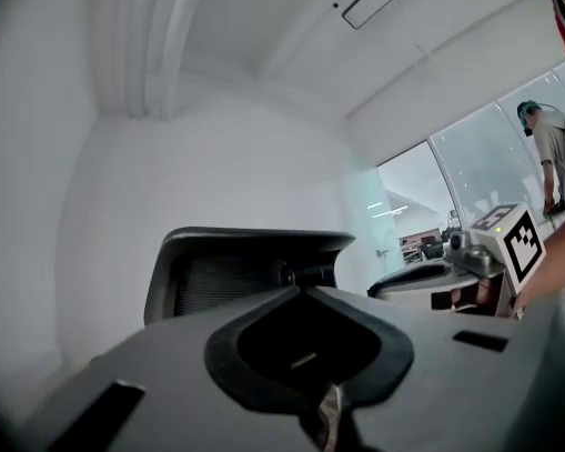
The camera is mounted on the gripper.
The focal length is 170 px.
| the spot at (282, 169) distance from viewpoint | 5 ft |
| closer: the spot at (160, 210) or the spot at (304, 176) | The spot at (160, 210) |
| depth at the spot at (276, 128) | 5 ft |
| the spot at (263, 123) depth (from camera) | 5 ft |
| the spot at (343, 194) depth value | 6 ft |
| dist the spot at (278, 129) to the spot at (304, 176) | 2 ft |
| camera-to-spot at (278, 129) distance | 5 ft |
